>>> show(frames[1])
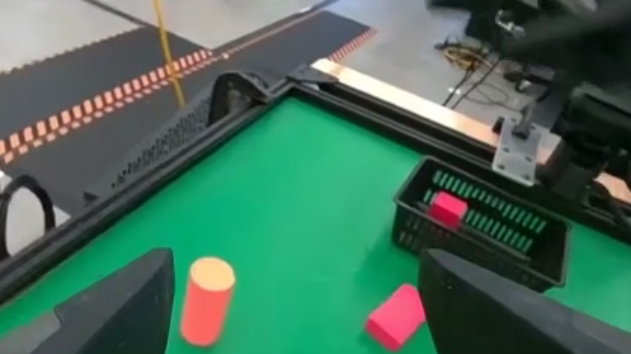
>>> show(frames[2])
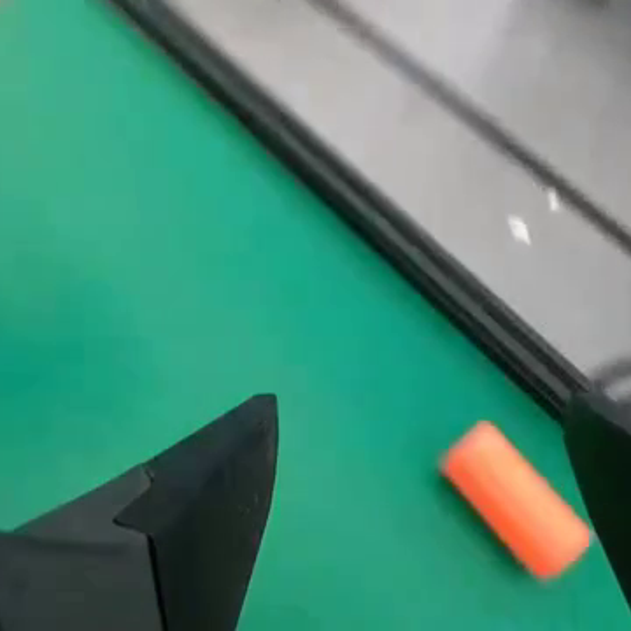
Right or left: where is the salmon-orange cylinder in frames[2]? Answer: right
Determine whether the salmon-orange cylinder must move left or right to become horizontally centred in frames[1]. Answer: right
